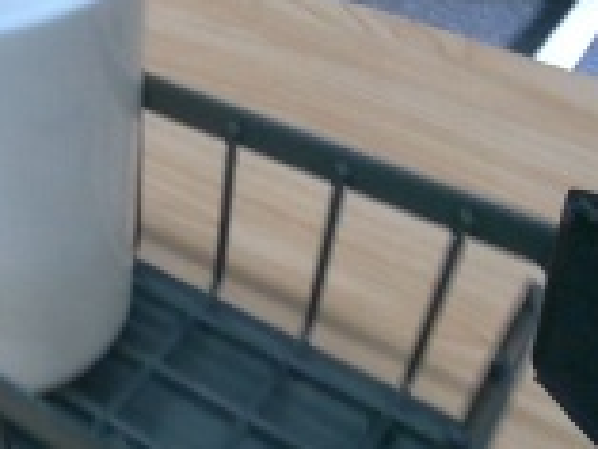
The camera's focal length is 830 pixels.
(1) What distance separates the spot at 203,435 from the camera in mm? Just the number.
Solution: 206
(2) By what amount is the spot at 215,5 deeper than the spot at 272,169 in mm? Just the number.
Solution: 96
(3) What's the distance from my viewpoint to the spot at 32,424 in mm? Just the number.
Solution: 130
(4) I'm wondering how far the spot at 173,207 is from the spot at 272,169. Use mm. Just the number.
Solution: 47
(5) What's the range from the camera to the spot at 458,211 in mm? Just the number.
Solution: 184
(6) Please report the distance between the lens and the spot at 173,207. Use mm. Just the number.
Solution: 314
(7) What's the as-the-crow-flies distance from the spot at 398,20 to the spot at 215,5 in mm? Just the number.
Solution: 94
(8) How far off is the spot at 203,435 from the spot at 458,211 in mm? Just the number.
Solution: 82
